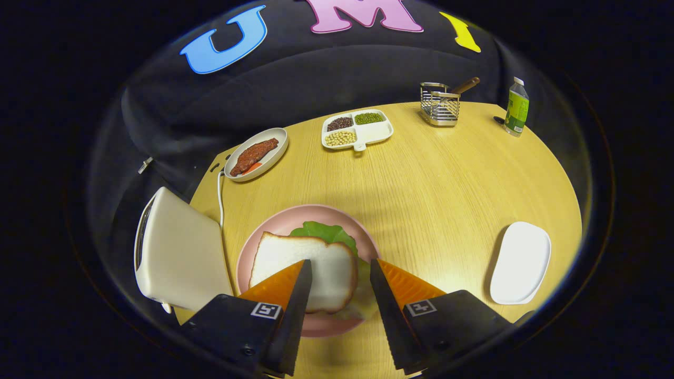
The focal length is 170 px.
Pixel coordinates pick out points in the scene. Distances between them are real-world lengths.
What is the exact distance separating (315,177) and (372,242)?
183 mm

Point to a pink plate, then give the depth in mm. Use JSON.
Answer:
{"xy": [274, 226], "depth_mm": 235}

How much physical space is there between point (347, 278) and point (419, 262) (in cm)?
9.3

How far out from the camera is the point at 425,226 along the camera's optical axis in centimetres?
20.5

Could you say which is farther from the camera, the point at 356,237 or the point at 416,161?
the point at 416,161

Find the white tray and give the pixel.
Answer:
(520, 262)

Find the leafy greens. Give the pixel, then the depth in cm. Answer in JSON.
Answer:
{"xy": [329, 231], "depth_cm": 20.6}

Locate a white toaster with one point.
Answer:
(176, 250)

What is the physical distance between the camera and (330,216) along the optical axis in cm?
22.9

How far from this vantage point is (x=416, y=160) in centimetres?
27.7

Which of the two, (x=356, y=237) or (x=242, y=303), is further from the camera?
(x=356, y=237)

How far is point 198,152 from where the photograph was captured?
0.533 m

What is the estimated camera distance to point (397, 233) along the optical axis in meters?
0.209

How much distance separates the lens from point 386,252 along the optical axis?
0.651 ft

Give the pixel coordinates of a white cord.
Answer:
(219,191)

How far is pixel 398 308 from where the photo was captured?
70mm

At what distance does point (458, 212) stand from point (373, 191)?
135 mm

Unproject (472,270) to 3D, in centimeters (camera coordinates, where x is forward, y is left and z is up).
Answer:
(14.8, -16.0, -10.5)

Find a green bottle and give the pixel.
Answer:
(516, 108)

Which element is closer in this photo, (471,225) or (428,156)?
(471,225)

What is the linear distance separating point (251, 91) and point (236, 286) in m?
0.572

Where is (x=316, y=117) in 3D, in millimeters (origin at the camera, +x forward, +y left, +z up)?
(498, 83, 291)

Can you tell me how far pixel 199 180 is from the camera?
2.124 ft
